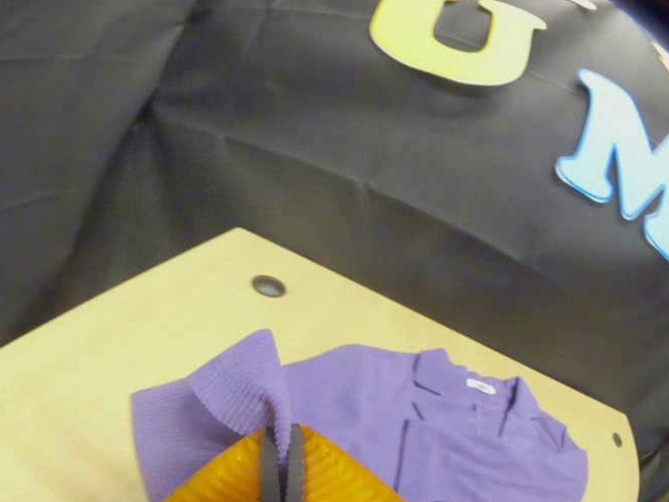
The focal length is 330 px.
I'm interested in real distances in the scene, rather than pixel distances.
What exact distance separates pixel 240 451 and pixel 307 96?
629 mm

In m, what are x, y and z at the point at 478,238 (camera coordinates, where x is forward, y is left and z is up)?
(0.540, -0.258, 0.031)

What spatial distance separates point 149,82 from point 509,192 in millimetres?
856

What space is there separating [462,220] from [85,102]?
32.17 inches

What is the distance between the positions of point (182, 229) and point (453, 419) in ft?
2.473

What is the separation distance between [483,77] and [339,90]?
0.267 meters

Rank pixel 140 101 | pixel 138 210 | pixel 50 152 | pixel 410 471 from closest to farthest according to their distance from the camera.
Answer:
pixel 410 471, pixel 50 152, pixel 140 101, pixel 138 210

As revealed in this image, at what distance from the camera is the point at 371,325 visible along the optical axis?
50.9 centimetres

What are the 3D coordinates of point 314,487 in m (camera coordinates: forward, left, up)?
(0.079, 0.003, -0.087)

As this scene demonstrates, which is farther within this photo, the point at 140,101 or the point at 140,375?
the point at 140,101

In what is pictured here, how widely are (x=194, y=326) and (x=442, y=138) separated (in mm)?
510

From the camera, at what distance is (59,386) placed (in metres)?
0.192

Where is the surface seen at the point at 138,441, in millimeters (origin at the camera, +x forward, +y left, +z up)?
(182, 154, -175)

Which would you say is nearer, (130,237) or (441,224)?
(441,224)

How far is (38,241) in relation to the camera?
20.04 inches

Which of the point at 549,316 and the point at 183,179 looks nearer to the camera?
the point at 549,316

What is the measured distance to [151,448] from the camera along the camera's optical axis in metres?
0.177

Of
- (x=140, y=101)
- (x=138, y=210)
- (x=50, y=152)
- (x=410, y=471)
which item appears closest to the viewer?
(x=410, y=471)

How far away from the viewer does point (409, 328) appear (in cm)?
54.1

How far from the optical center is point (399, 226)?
0.583 meters

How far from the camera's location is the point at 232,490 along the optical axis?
2.80 inches

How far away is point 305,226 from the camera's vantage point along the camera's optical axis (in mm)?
646

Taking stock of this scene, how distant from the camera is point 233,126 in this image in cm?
62.8
